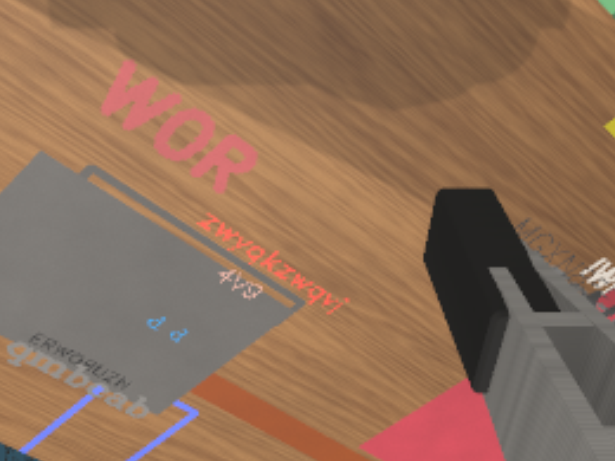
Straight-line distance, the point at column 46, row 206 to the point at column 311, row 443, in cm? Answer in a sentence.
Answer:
The segment joining the point at column 46, row 206 and the point at column 311, row 443 has a length of 16 cm.
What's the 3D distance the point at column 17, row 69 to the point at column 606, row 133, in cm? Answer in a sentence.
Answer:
The Euclidean distance from the point at column 17, row 69 to the point at column 606, row 133 measures 18 cm.
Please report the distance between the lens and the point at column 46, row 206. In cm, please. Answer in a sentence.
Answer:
In camera coordinates, the point at column 46, row 206 has a depth of 25 cm.
